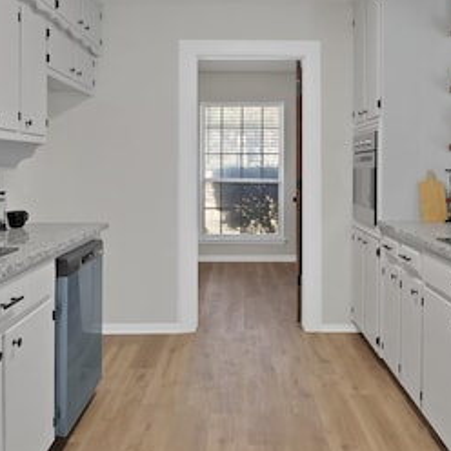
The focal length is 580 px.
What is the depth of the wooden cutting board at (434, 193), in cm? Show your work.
Opposite edges: (430, 170), (434, 223)
Real span ≈ 34.5 cm
Apparent span = √((434 - 430)² + (223 - 170)²) = 53 px
Distance = focal length × real span / apparent span = 580 × 34.5 / 53 = 377.5 cm
